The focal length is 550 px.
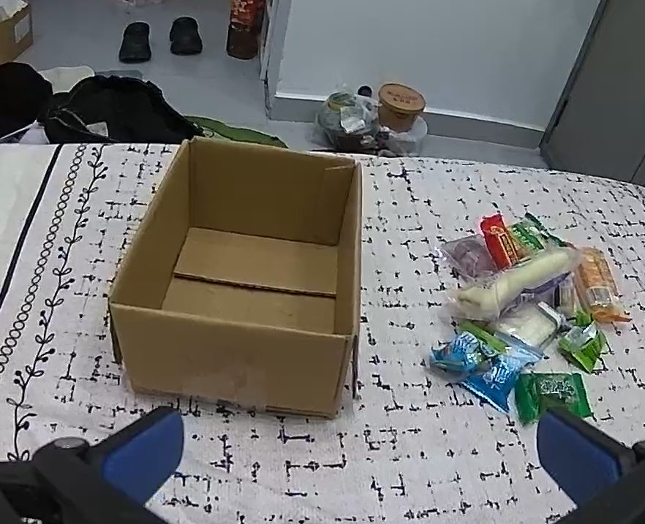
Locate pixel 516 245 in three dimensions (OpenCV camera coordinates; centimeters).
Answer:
(20.1, -1.8, 54.1)

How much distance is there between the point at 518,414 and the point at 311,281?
21.2 centimetres

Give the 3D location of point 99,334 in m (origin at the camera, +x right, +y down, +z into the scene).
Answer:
(-0.179, 0.056, 0.407)

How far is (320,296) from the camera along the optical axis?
18.61 inches

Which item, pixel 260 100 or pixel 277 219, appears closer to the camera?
pixel 277 219

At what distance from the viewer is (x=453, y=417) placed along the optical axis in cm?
40.0

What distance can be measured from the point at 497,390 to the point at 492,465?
6.6 cm

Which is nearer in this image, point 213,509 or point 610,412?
point 213,509

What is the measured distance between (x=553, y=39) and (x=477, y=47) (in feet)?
0.840

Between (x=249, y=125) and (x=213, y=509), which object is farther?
(x=249, y=125)

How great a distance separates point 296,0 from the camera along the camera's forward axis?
136.6 centimetres

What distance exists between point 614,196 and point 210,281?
546 mm

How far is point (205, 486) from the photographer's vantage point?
32.5cm

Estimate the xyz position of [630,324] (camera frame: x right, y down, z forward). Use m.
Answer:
(0.318, 0.064, 0.498)

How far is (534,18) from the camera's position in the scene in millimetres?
1443

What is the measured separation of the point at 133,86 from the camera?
3.885 ft

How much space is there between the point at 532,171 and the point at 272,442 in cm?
51.2

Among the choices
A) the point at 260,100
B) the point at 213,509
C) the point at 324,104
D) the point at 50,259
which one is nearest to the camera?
the point at 213,509

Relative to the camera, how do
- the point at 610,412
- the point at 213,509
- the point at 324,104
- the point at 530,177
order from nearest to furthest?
the point at 213,509
the point at 610,412
the point at 530,177
the point at 324,104

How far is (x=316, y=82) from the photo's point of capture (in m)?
1.561

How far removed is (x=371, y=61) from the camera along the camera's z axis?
1.528 m

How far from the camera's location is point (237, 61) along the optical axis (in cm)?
183.9

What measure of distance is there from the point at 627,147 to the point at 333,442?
1.365 m
